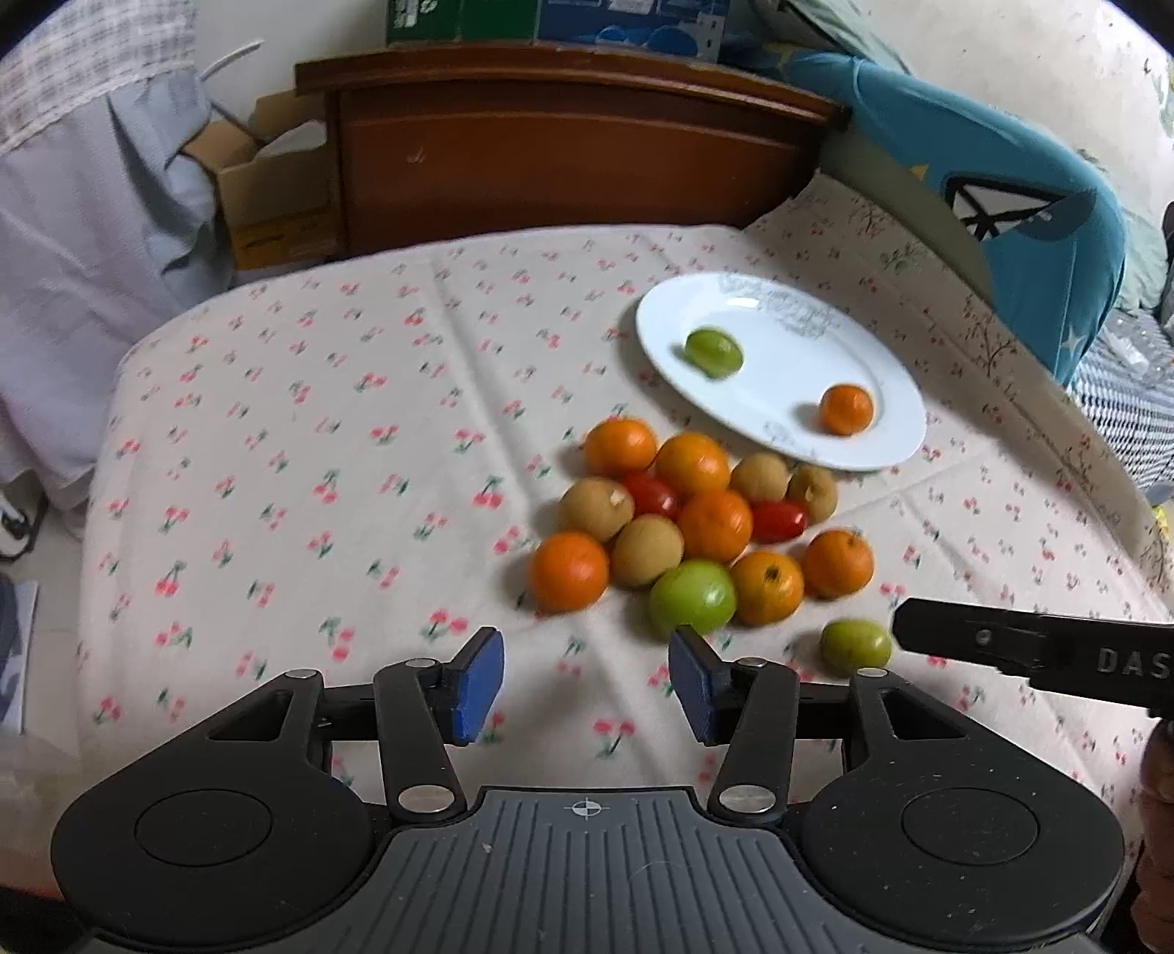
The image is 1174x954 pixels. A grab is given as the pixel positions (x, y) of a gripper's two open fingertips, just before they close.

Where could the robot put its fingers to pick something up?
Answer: [[622, 352], [754, 376]]

